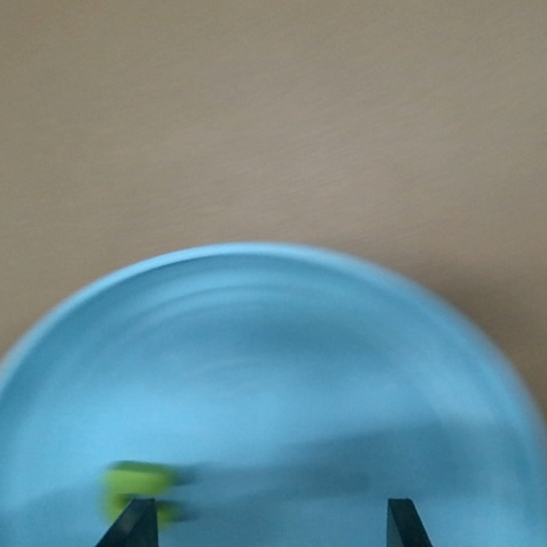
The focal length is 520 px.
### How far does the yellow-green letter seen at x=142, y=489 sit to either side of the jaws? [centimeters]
Left: 4.7 centimeters

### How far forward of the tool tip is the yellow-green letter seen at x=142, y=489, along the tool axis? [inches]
0.7 inches

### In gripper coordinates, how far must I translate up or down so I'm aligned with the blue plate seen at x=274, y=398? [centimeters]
Up: 3.5 centimeters

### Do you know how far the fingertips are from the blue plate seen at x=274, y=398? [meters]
0.040 meters

